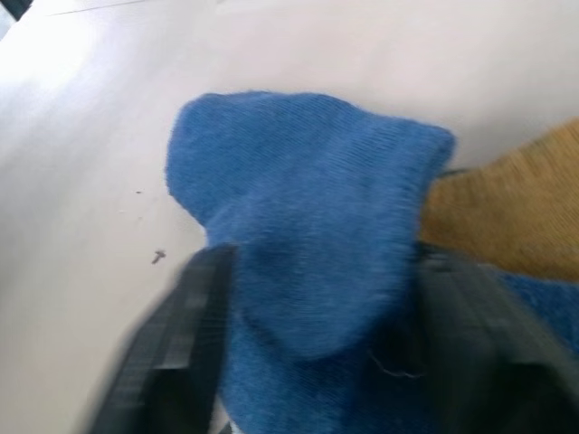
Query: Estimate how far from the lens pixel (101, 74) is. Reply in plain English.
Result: Close to 32.1 cm.
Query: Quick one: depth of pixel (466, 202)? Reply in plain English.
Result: It's 10.5 cm away.
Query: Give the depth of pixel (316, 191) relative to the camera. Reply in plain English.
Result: The depth is 11.2 cm.
